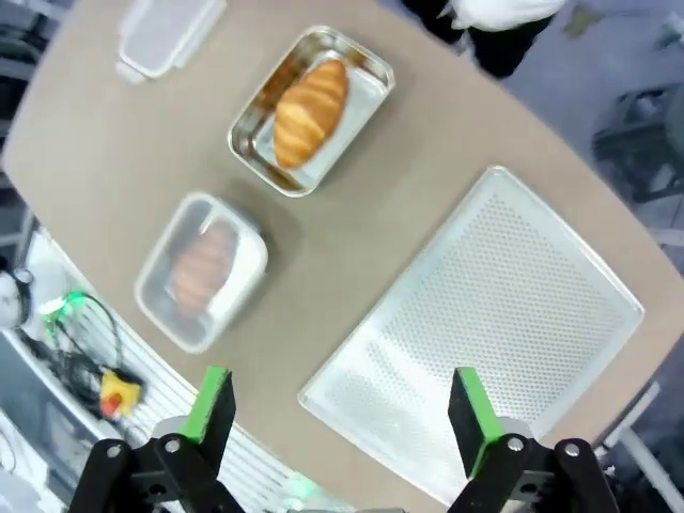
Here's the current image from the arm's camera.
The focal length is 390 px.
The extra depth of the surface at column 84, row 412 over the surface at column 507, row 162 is 30 cm.
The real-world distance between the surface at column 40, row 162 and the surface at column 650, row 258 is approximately 102 cm.
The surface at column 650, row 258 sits 41 cm from the camera.
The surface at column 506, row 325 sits 46 cm from the camera.
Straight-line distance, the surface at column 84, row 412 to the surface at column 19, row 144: 62 cm.
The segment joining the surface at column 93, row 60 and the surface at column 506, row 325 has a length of 77 cm.
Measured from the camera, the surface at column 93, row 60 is 50 cm away.
